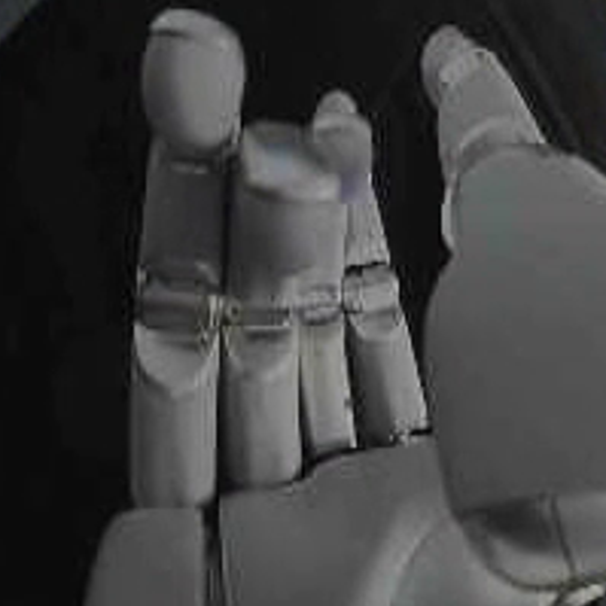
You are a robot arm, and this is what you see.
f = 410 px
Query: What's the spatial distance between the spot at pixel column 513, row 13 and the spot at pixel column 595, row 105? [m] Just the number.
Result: 0.408
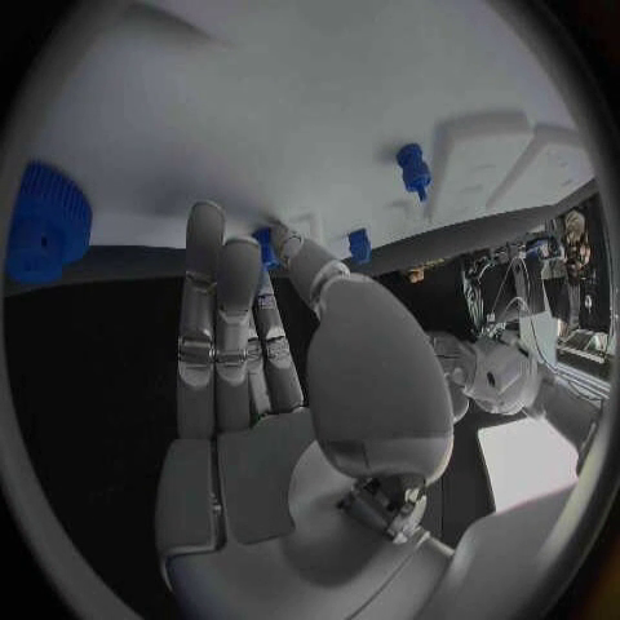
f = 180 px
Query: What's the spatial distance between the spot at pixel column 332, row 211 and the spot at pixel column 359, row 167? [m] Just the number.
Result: 0.041
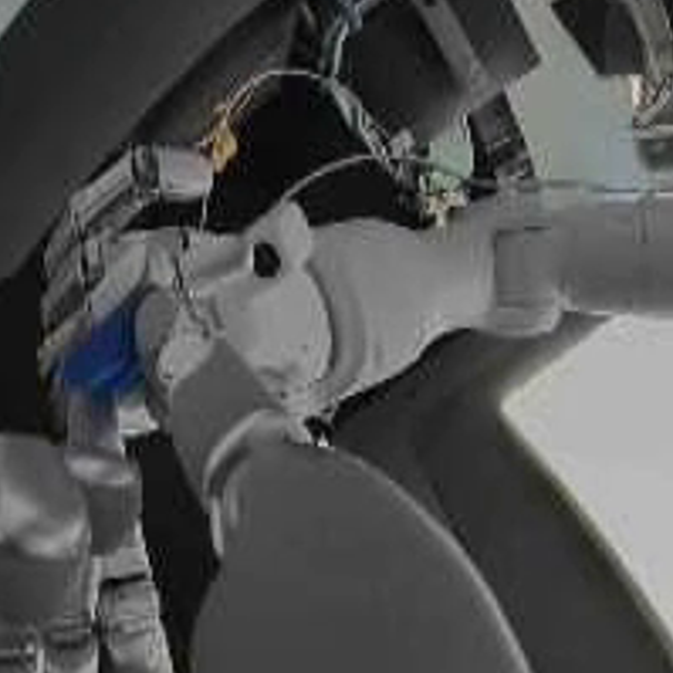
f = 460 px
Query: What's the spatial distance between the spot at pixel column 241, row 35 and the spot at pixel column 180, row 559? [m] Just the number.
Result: 1.269
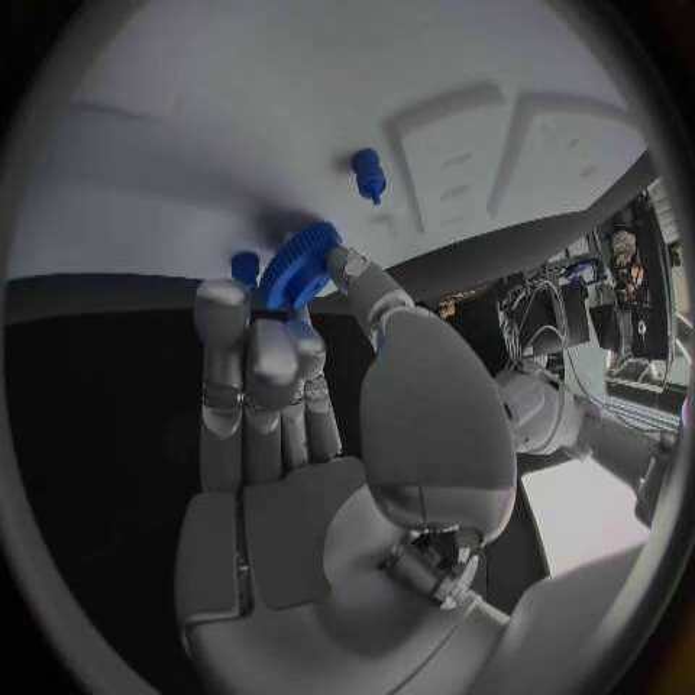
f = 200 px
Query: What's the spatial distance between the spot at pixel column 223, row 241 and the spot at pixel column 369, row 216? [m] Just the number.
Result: 0.099
